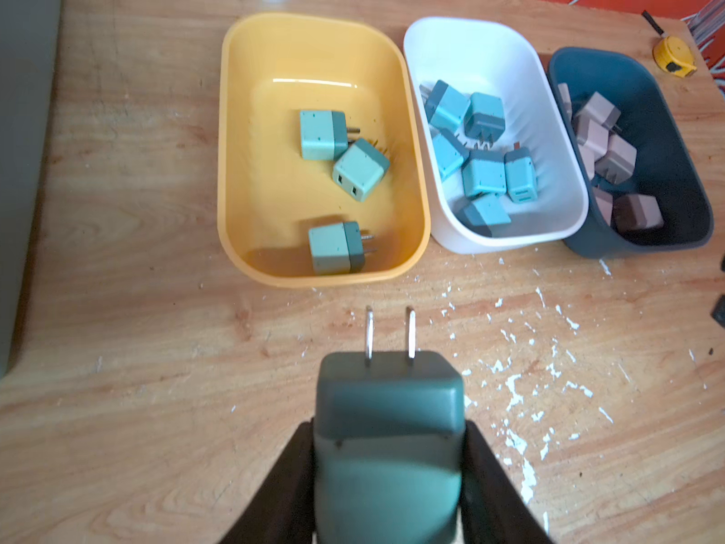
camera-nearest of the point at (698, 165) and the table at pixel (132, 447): The table at pixel (132, 447).
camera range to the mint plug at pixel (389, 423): 7 centimetres.
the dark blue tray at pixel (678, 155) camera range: 34 centimetres.
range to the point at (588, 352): 32 centimetres.
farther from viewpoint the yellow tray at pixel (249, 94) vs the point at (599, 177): The point at (599, 177).
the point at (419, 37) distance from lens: 32 centimetres.
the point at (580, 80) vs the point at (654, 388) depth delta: 6 centimetres.
